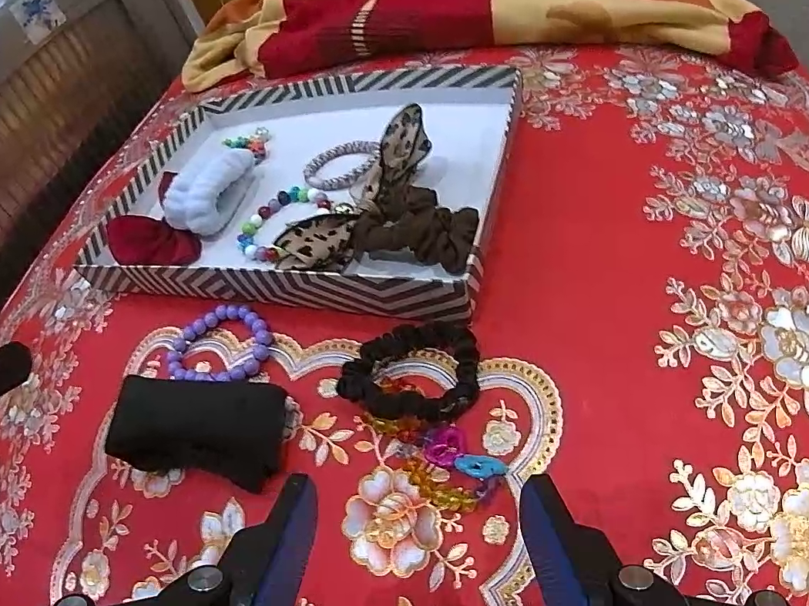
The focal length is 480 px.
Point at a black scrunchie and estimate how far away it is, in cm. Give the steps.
Position in the image: (451, 338)
Edges: (341, 372), (477, 372)
Size in the image = 477 − 341 = 136 px
True size ≈ 6.6 cm
Depth = focal length × true size ÷ size in the image = 480 × 6.6 ÷ 136 = 23.3 cm
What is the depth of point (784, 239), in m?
0.226
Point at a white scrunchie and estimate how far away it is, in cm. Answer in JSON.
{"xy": [190, 202], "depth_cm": 30.3}
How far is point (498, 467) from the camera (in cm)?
19.9
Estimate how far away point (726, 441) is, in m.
0.184
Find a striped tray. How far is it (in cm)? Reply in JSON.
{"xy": [426, 296], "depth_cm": 22.8}
